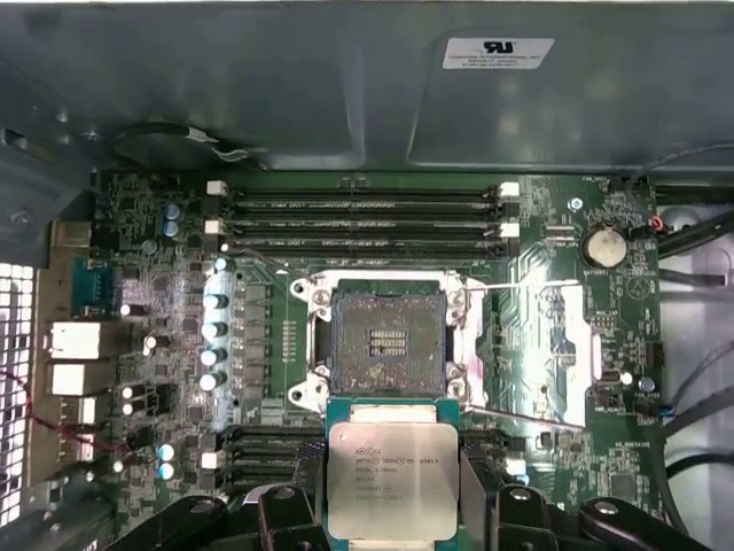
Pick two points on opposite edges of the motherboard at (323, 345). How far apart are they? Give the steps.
Physical size ≈ 28.4 cm
Edges: (121, 352), (659, 335)
Size in the image = sqrt((659 - 121)^2 + (352 - 335)^2) = 538 px
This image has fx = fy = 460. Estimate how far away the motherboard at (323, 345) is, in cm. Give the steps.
Depth = focal length * physical size / size in the image = 460 * 28.4 / 538 = 24.3 cm
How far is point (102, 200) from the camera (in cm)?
24.2
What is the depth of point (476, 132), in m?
0.196
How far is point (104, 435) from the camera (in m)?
0.230
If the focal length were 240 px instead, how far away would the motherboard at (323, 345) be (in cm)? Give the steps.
Depth = focal length * physical size / size in the image = 240 * 28.4 / 538 = 12.7 cm
